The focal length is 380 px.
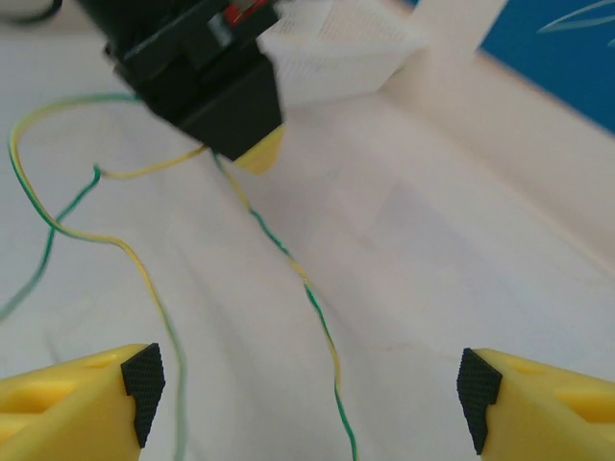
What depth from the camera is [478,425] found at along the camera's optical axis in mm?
86

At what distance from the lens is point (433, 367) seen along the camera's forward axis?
32.1cm

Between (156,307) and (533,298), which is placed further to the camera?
(533,298)

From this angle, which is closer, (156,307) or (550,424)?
(550,424)

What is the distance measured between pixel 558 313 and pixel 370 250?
0.224m

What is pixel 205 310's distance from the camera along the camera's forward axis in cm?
29.6

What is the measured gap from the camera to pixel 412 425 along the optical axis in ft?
0.927

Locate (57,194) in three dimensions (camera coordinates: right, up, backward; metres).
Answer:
(-0.217, 0.032, -0.327)

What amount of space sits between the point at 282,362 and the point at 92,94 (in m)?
0.372

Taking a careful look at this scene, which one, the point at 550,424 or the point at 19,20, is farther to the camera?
the point at 19,20

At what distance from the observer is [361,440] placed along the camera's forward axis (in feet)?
0.870

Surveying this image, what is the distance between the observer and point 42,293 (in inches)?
10.57

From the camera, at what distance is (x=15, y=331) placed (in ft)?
0.812

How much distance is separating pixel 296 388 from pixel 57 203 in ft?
0.831

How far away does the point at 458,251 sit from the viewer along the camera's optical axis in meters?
0.433

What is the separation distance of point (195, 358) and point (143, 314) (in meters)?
0.052

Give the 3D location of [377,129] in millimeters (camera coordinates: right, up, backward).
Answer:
(108, 152, -567)

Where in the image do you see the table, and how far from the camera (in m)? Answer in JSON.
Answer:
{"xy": [461, 240], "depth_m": 0.447}
